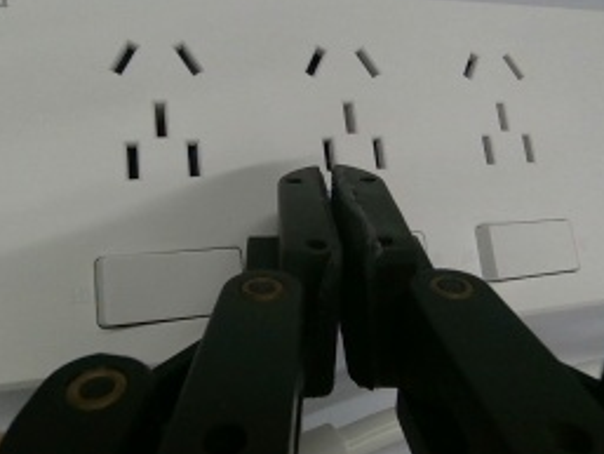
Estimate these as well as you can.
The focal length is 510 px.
[request] Less than 0.04 metres between the lens and point (97, 274)?
[reply] No
[request] Is point (57, 276) in excess of 0.2 metres from the lens?
[reply] No
[request] Which is further off, point (330, 76) or point (492, 339)?
[reply] Point (330, 76)
